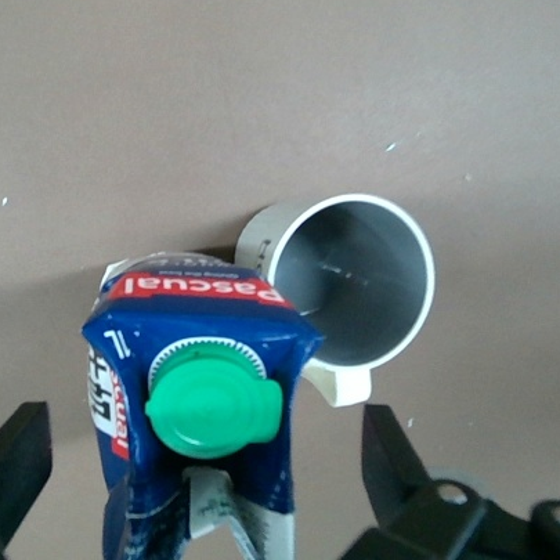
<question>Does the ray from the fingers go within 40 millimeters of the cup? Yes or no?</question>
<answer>no</answer>
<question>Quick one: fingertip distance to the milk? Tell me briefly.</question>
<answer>About 54 millimeters.</answer>
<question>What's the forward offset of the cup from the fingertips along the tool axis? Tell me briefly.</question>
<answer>Approx. 165 millimeters.</answer>
